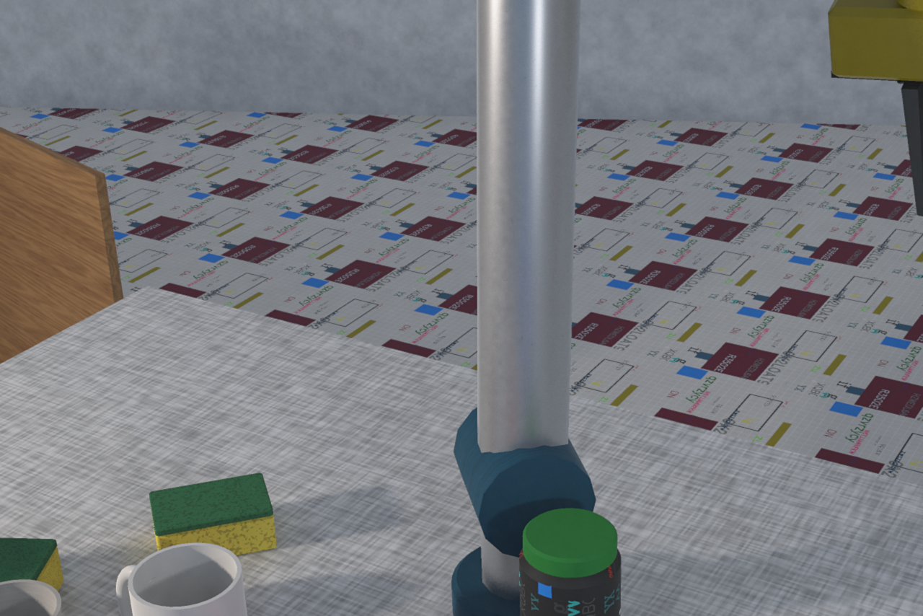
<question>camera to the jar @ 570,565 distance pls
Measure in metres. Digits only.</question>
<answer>0.91</answer>
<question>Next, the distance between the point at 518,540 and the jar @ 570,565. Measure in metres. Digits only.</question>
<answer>0.09</answer>
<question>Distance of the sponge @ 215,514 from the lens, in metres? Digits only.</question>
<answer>1.15</answer>
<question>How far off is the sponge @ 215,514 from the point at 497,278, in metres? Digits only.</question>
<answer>0.35</answer>
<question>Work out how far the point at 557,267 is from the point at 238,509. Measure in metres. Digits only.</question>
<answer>0.38</answer>
